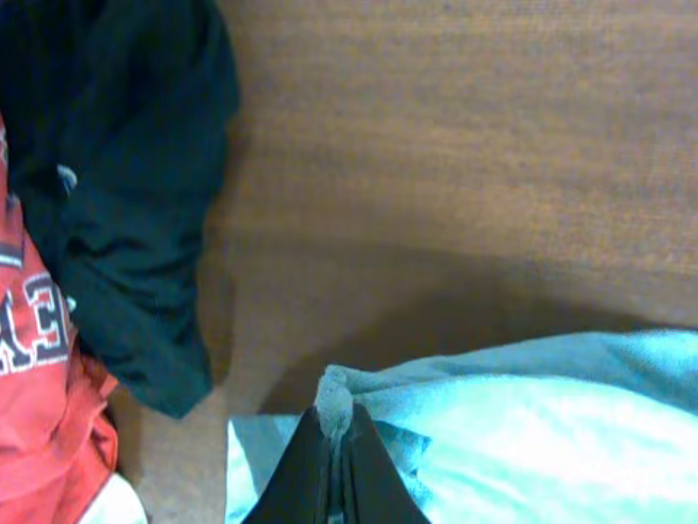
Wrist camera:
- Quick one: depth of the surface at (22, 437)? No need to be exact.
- It's roughly 22cm from the lens.
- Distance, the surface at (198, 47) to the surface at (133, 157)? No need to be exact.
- ~7cm
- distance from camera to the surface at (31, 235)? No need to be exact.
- 24cm or so.
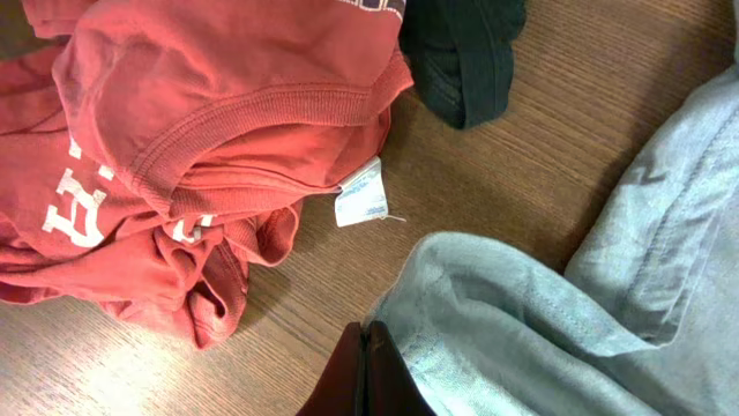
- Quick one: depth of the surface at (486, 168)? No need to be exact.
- It's roughly 22cm from the lens.
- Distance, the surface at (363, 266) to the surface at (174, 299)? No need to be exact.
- ~11cm
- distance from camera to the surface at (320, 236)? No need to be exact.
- 23cm or so.
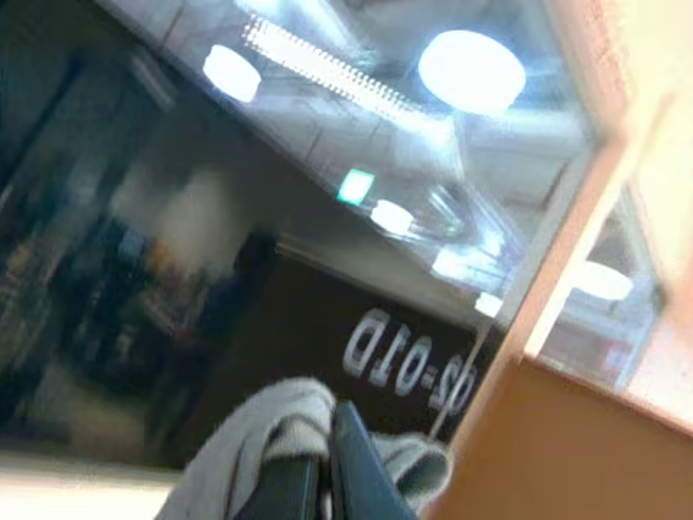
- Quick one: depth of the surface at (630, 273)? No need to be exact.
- It's roughly 159cm from the lens.
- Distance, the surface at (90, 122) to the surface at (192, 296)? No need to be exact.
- ~21cm
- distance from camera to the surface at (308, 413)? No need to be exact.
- 9cm or so.
